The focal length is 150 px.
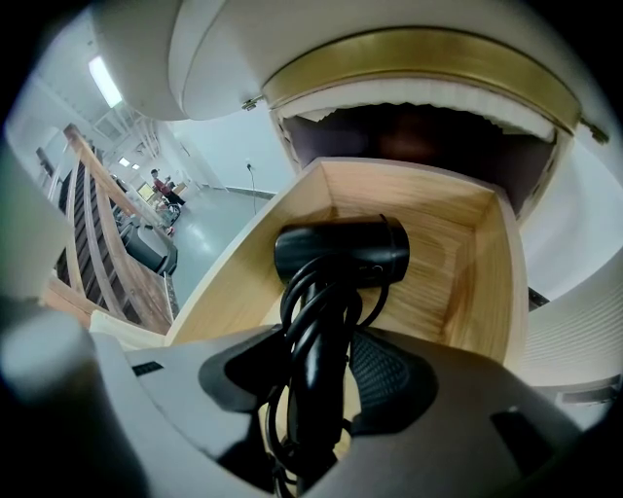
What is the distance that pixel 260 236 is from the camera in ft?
0.433

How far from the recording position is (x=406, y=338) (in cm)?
6.5

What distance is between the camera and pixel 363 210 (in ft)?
0.624

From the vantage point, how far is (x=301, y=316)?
87 mm

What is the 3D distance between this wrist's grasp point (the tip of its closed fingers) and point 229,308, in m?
0.073

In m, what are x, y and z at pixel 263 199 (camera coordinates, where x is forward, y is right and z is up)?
(1.559, -0.545, 0.590)

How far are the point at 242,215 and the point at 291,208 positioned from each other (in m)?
1.612

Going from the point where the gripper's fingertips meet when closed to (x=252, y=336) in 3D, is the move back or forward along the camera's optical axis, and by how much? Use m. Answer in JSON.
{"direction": "back", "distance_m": 0.033}

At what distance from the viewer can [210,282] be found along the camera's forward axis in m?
0.104

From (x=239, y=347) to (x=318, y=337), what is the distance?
0.154 ft

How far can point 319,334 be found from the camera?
0.278 ft

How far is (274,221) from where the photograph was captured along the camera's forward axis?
0.140 metres

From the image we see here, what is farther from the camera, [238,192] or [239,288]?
[238,192]

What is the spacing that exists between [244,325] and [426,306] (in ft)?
0.680

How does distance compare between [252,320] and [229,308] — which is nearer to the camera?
[229,308]

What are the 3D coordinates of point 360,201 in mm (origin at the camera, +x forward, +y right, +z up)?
(181, 64, 66)

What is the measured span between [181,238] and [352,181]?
8.572ft

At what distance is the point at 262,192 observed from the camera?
4.758ft

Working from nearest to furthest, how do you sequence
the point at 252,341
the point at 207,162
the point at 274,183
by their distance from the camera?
1. the point at 252,341
2. the point at 274,183
3. the point at 207,162

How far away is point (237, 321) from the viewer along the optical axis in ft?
0.440

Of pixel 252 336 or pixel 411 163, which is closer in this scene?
pixel 252 336

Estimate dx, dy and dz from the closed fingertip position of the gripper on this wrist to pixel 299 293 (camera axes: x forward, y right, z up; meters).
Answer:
(-0.010, -0.001, 0.025)

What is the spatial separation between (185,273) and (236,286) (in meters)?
1.717

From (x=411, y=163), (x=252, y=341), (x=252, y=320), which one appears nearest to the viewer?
(x=252, y=341)

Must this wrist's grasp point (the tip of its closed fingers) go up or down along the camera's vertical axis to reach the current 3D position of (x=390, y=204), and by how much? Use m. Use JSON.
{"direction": "up", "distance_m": 0.110}

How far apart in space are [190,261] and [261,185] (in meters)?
1.154

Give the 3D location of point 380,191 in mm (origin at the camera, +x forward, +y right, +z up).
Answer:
(153, 79, 70)
